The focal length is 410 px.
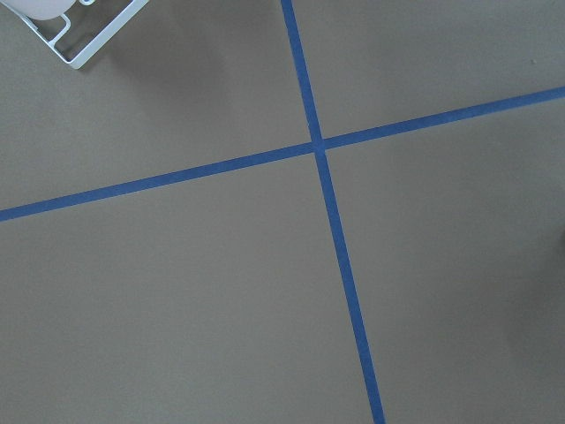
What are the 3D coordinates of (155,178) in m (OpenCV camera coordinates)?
(-0.117, -0.033, 0.378)

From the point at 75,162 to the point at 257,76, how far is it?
0.613ft

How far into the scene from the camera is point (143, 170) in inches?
14.93

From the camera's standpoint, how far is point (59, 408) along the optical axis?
376mm

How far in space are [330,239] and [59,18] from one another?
327 millimetres

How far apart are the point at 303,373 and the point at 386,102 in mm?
255

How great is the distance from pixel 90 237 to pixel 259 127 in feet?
0.61

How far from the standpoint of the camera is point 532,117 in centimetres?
36.8

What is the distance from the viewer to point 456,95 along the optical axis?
1.217ft

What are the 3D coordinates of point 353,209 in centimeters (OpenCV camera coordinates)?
(6.4, -0.4, 37.2)

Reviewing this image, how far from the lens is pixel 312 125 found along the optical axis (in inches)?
14.75

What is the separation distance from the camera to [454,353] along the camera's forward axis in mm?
365

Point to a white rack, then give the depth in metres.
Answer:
(75, 40), 0.383 metres

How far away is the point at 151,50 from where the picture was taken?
1.253 ft

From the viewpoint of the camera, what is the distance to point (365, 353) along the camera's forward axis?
36.8cm
